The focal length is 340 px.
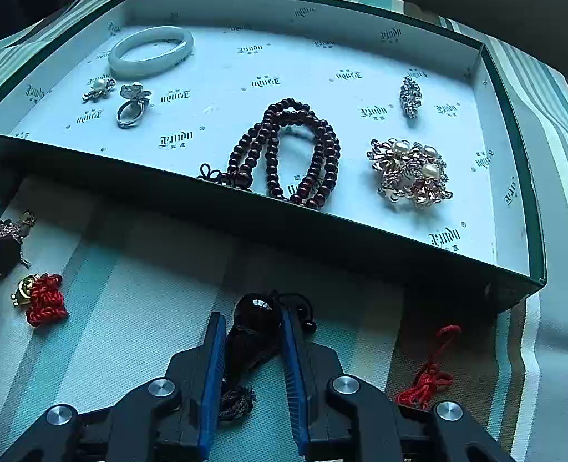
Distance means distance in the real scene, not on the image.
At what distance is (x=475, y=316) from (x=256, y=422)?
102 mm

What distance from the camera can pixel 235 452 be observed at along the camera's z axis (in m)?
0.10

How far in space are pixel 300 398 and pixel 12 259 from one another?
149 millimetres

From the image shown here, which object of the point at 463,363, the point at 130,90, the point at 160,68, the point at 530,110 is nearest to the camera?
the point at 463,363

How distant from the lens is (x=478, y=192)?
0.551ft

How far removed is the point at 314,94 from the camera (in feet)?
0.67

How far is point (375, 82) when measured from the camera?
215mm

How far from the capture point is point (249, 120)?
0.19m

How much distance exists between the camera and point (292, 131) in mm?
182

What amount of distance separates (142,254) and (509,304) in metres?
0.16

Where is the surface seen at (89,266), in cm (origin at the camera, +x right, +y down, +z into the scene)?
(-8.8, 1.6, 13.6)

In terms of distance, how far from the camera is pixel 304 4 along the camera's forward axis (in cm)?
23.1

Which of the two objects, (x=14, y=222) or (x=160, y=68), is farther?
(x=160, y=68)

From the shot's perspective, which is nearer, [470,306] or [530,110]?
[470,306]

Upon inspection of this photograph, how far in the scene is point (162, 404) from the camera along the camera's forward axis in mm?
69

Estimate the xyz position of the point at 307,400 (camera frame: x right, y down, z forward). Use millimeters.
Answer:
(6, 41, 75)

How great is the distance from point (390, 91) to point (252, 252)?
15.1cm

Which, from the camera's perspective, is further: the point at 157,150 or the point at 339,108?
the point at 339,108

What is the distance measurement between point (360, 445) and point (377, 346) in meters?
0.07

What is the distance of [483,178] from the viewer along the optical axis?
174 mm

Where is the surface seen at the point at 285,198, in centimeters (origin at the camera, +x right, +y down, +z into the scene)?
(0.1, -1.4, 15.1)

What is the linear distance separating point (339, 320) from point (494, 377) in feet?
0.25

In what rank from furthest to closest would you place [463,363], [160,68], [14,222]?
[160,68], [14,222], [463,363]
